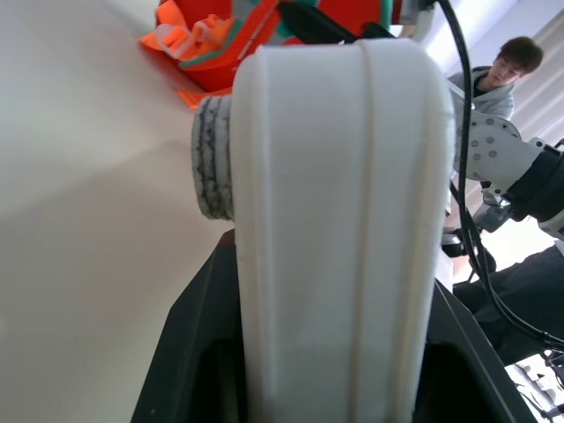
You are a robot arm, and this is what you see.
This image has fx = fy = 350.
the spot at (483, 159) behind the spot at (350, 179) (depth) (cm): 22.2
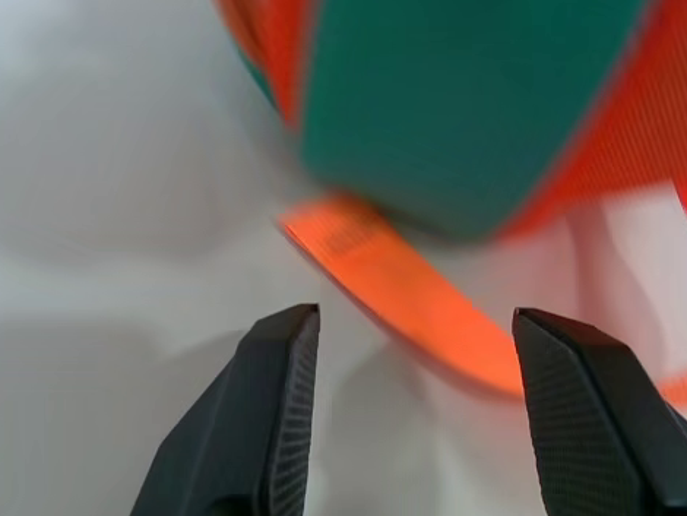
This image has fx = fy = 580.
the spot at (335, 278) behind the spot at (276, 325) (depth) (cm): 5.1
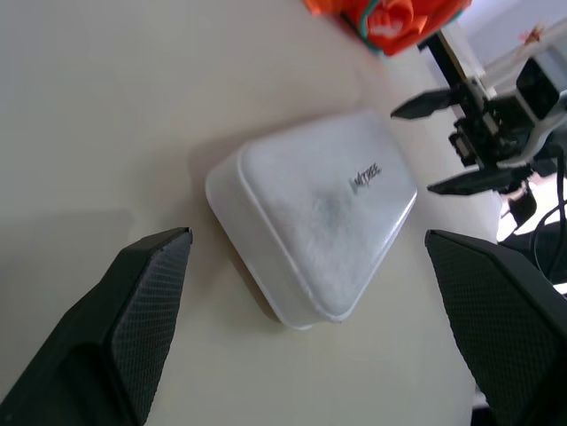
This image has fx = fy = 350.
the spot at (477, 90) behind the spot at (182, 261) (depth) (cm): 19.0
